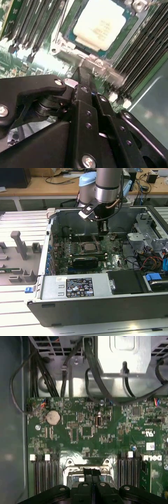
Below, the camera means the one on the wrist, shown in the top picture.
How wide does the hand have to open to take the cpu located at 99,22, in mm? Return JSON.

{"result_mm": 44}

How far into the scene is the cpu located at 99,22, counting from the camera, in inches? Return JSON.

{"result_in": 6.8}

